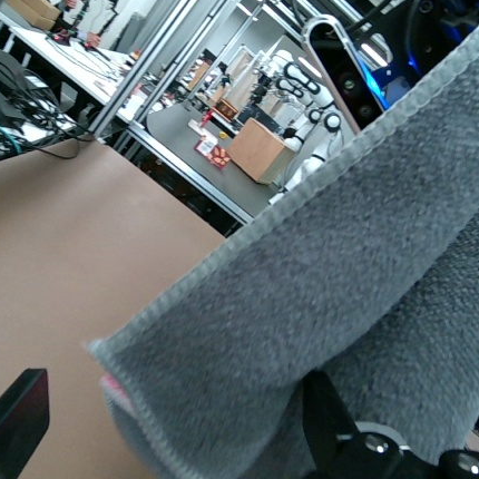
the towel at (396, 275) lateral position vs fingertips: right by 7.2 cm
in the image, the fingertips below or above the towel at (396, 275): below
